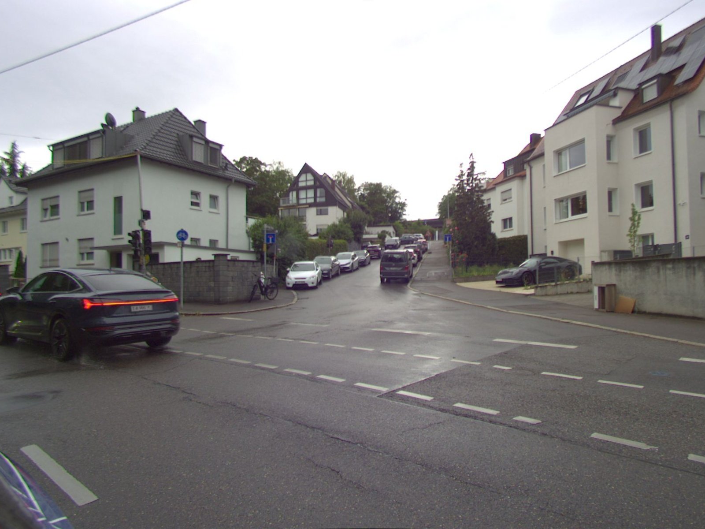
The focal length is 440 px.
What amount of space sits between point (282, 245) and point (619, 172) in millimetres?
20252

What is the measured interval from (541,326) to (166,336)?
7921mm

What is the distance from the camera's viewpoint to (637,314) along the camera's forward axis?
1193cm

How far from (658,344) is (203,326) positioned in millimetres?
7978

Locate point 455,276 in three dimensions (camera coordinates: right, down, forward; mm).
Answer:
(6459, 700, 27234)

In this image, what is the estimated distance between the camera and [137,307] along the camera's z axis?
7.09m

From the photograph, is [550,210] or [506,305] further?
[550,210]

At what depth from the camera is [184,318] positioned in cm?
765

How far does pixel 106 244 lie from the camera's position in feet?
86.3

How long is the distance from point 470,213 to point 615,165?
9.68 metres

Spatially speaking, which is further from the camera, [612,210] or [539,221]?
[539,221]

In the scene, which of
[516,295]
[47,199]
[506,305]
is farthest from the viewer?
[47,199]

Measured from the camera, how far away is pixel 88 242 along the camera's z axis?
27.4 metres

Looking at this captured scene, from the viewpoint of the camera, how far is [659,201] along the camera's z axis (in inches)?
873

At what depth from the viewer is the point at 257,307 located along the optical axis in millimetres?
17045

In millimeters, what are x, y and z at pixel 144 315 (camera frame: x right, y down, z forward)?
(-3301, 787, 7129)

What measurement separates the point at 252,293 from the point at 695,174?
21652mm

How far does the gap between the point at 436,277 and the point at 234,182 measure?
49.8 feet

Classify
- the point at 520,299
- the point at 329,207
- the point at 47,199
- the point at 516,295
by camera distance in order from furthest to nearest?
the point at 329,207 → the point at 47,199 → the point at 516,295 → the point at 520,299

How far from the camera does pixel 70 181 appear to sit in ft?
93.7

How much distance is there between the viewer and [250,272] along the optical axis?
18659 millimetres

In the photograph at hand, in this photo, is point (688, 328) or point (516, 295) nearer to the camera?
point (688, 328)

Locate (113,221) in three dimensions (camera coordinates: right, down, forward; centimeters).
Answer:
(-1384, -244, 2606)
